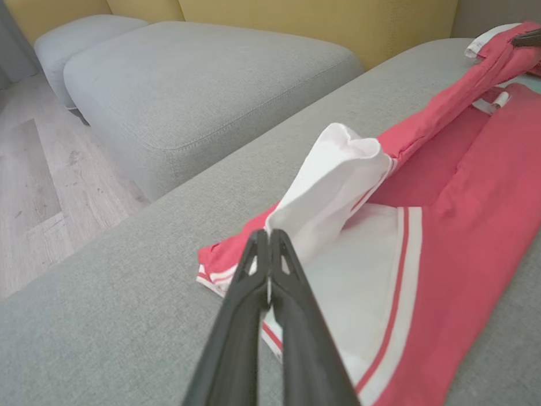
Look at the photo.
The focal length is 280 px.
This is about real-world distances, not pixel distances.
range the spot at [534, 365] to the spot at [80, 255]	0.394 m
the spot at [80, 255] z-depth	0.302 m
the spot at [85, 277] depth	0.267 m
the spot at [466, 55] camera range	0.456 m
